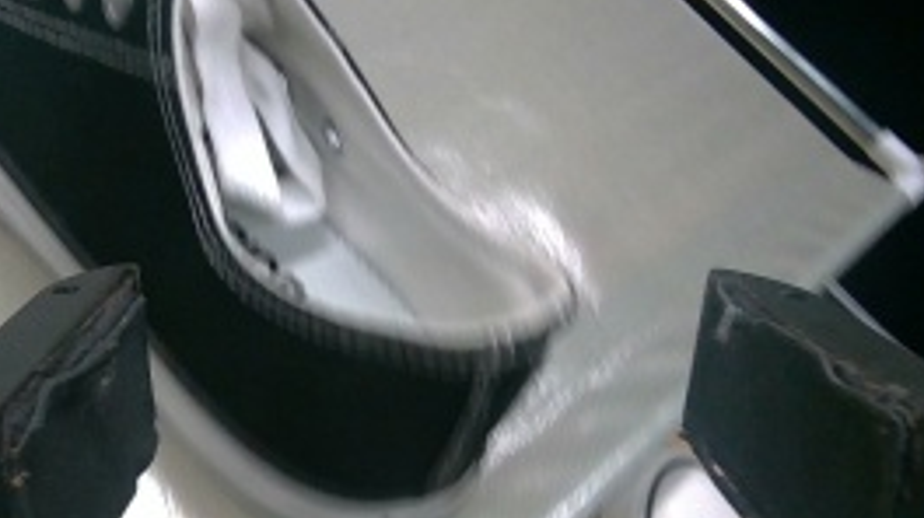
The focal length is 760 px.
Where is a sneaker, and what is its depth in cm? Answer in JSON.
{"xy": [92, 47], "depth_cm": 15.8}
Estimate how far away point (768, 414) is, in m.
0.086
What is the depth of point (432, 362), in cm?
13.4
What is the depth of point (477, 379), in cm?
13.6
